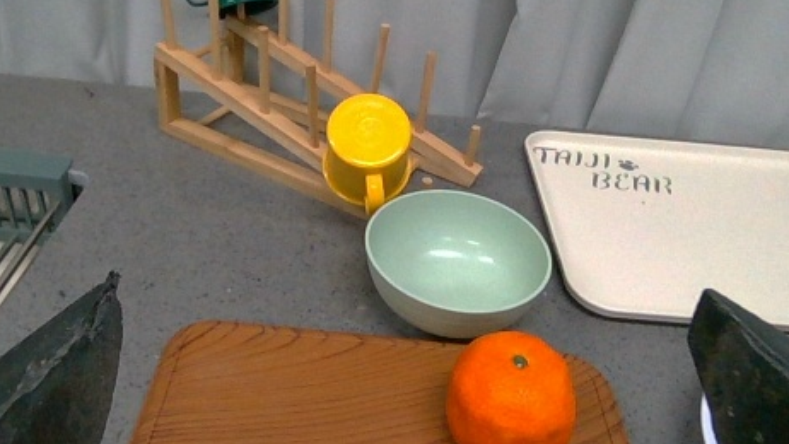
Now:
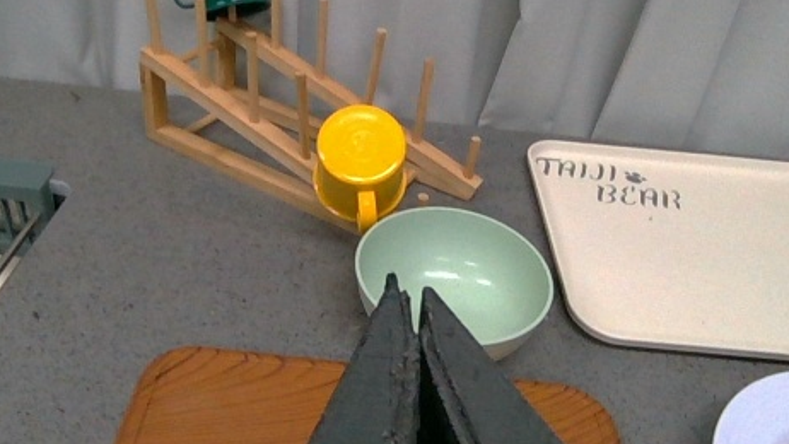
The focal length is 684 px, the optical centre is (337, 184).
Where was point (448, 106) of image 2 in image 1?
[448, 99]
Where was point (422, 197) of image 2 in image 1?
[427, 181]
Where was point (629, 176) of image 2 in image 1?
[622, 164]
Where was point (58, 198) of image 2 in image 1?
[77, 188]
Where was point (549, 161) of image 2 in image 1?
[545, 150]
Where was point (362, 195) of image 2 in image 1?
[370, 178]
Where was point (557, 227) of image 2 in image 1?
[554, 211]
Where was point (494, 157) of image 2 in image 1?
[493, 147]
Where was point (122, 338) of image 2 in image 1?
[144, 314]
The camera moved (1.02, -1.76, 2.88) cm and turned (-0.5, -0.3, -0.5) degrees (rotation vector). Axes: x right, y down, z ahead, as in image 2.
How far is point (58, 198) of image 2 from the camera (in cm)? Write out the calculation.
Same point in image 1: (77, 188)
Lens distortion: small
With the camera's turn undone = (77, 188) rotated by (0.5, 0.3, 0.5) degrees = (81, 180)
Parallax in x = 81 − 58 = 23 px
Pixels from centre = 81 − 337 = -256 px
Depth = (focal length × move right − pixels from centre × move ahead) / parallax = (684 × 1.02 − (-256) × 2.88) / 23 = (697.68 − (-737.28)) / 23 = 1434.96 / 23 = 62.4 cm
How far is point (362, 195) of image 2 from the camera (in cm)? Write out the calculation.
Same point in image 1: (370, 178)
Lens distortion: small
With the camera's turn undone = (370, 178) rotated by (0.5, 0.3, 0.5) degrees = (374, 172)
Parallax in y = 172 − 195 = -23 px
Pixels from centre = 172 − 184 = -12 px
Depth = (focal length × move down − pixels from centre × move ahead) / parallax = (684 × (-1.76) − (-12) × 2.88) / (-23) = (-1203.84 − (-34.56)) / (-23) = -1169.28 / (-23) = 50.8 cm
